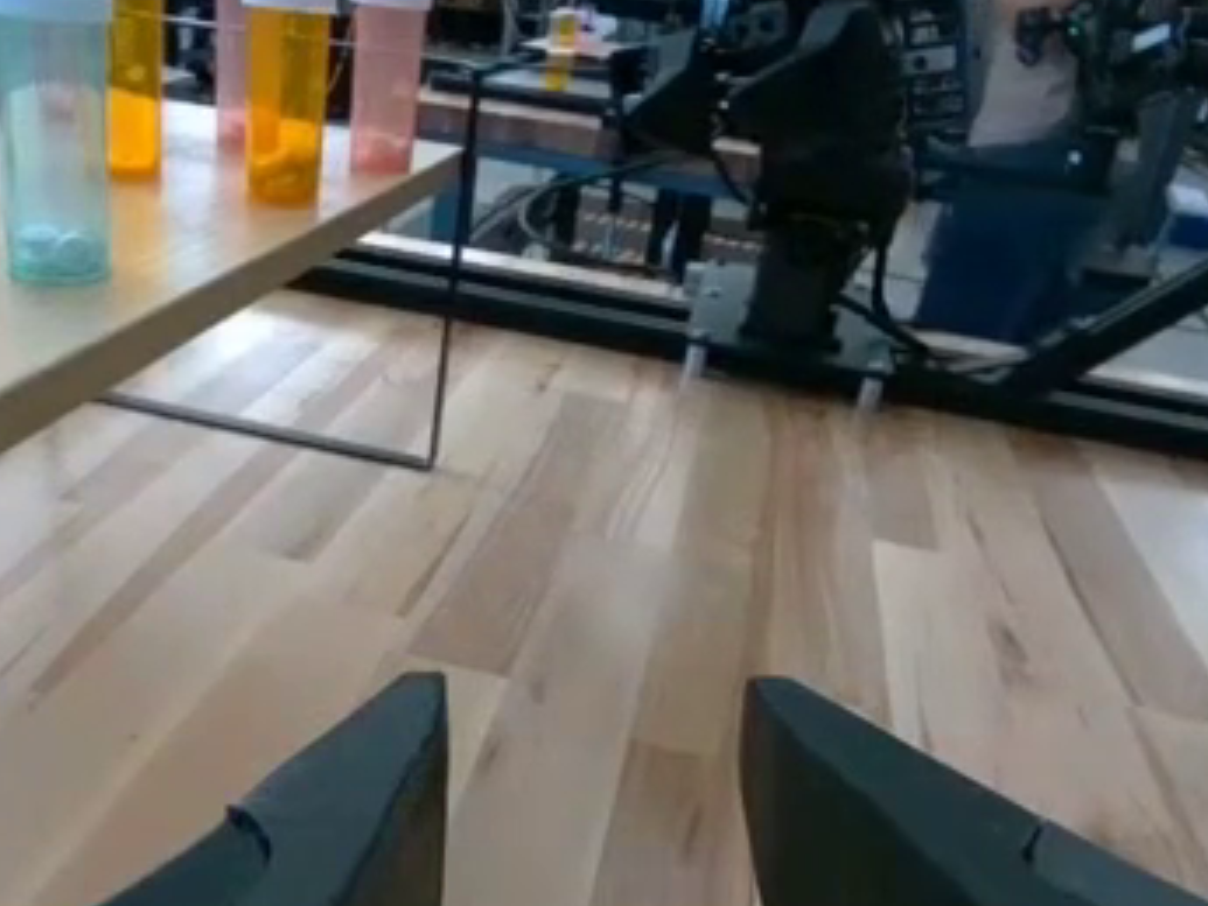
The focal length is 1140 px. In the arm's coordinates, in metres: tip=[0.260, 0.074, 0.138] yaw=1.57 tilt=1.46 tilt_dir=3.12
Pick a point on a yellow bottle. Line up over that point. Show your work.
Yellow bottle: pixel (288, 5)
Spot straight below the gripper: below the image
Gap right in the image ≈ -0.078 m
Gap up in the image ≈ 0.259 m
Image right, in the arm's axes = (cos(yaw), sin(yaw)) = (cos(1.57), sin(1.57)) = (0.001, 1.000)
Image up, in the arm's axes = (-sin(yaw), cos(yaw)) = (-1.000, 0.001)
Move = gap right × image right + gap up × image up = -0.078 × (0.001, 1.000) + 0.259 × (-1.000, 0.001) = (-0.259, -0.078) m
New position = tip + move = (0.260, 0.074) + (-0.259, -0.078) = (0.001, -0.004) m
Length of the move = √((-0.259)² + (-0.078)²) = 0.270 m
Lined up before the move (within 0.02 m)? 0.270 ≥ 0.02, so no
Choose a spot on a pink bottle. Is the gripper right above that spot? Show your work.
Pink bottle: pixel (390, 1)
Spot straight below the gripper: below the image
Gap right in the image ≈ -0.057 m
Gap up in the image ≈ 0.331 m
Image right, in the arm's axes = (cos(yaw), sin(yaw)) = (cos(1.57), sin(1.57)) = (0.001, 1.000)
Image up, in the arm's axes = (-sin(yaw), cos(yaw)) = (-1.000, 0.001)
Move = gap right × image right + gap up × image up = -0.057 × (0.001, 1.000) + 0.331 × (-1.000, 0.001) = (-0.331, -0.057) m
New position = tip + move = (0.260, 0.074) + (-0.331, -0.057) = (-0.071, 0.017) m
Length of the move = √((-0.331)² + (-0.057)²) = 0.336 m
Lined up (within 0.02 m)? 0.336 ≥ 0.02, so no
